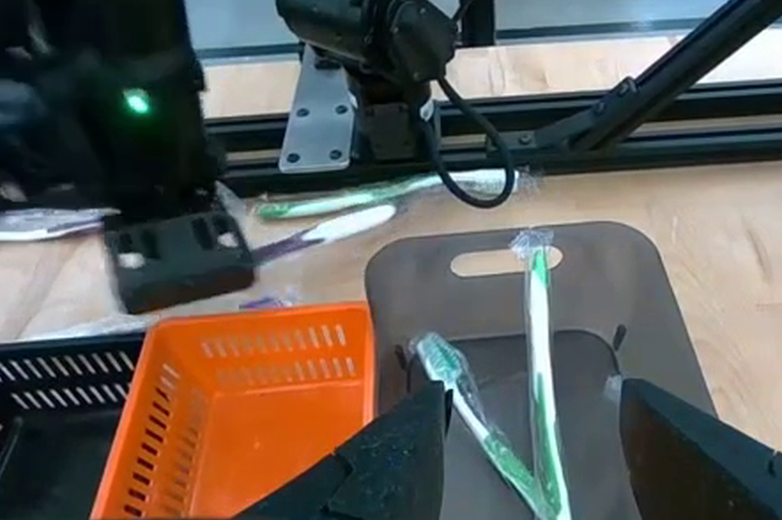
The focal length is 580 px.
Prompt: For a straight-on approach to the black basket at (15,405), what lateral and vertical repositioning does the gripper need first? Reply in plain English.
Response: Correction is 260mm left and 103mm down.

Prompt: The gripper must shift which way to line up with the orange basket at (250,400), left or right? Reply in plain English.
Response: Pretty sure it's left.

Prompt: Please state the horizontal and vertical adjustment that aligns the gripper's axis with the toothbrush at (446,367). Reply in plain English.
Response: It's 27mm left and 82mm down.

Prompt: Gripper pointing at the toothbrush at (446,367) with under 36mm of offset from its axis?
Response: No

